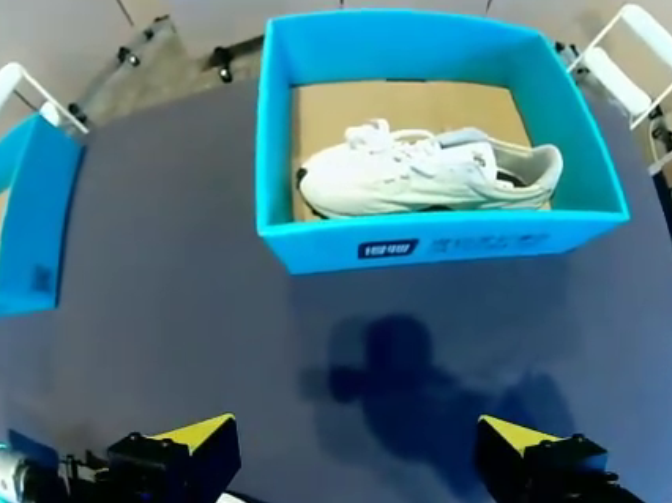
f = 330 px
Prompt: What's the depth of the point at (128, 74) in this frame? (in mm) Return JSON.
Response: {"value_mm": 1639}

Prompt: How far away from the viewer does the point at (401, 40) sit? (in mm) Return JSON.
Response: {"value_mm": 383}

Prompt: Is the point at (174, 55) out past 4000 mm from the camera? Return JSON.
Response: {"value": false}

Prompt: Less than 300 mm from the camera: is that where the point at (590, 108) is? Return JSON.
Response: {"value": false}

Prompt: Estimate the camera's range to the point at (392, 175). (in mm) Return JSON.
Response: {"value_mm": 320}

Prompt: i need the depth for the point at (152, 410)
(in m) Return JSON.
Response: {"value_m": 0.347}

